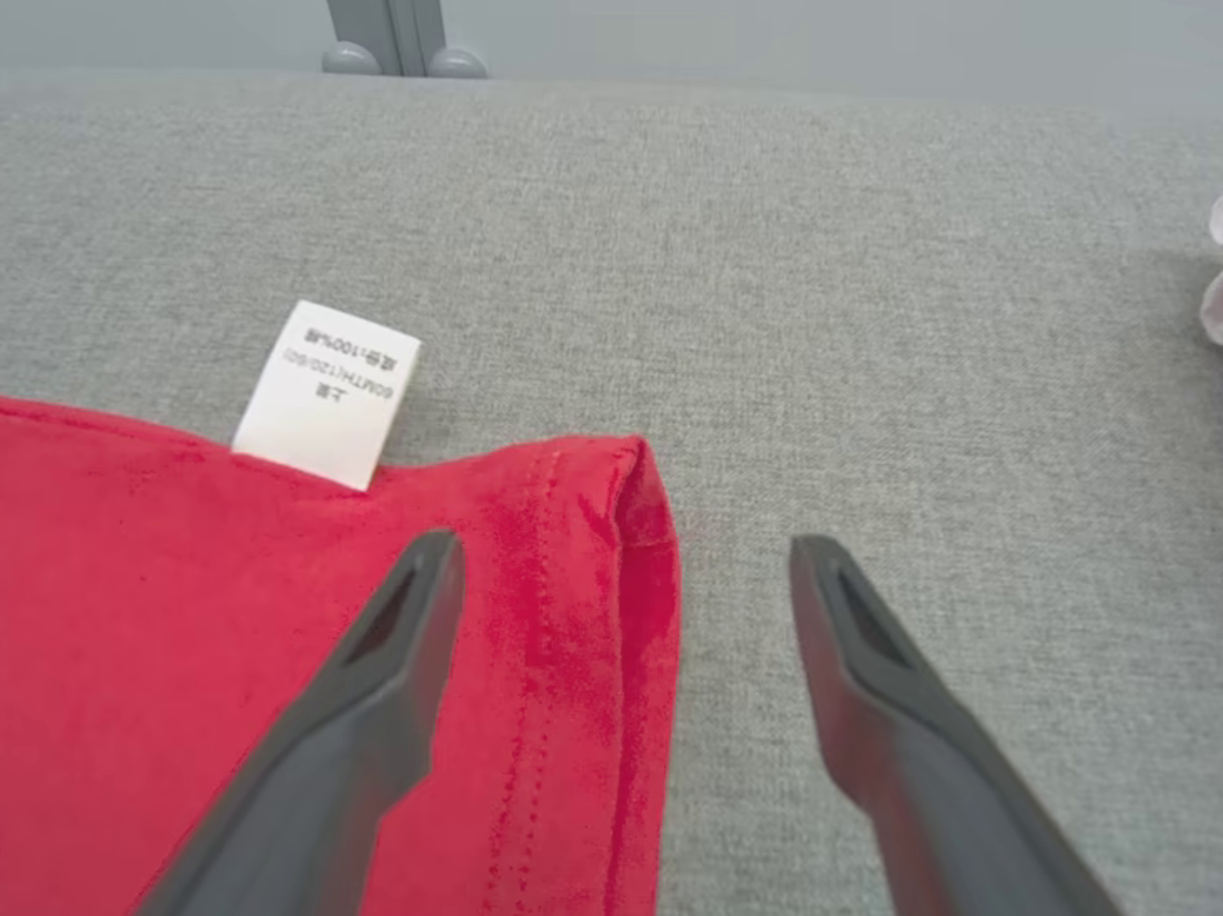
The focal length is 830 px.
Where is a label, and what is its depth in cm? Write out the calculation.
Position in the image: (326, 392)
Endpoints: (298, 468), (358, 315)
Span in the image = sqrt((358 - 298)^2 + (468 - 315)^2) = 164 px
Physical span: about 3.1 cm
Depth = focal length * physical span / span in the image = 830 * 3.1 / 164 = 15.7 cm
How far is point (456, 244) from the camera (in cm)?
21.2
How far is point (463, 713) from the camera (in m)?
0.134
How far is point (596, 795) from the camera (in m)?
0.127
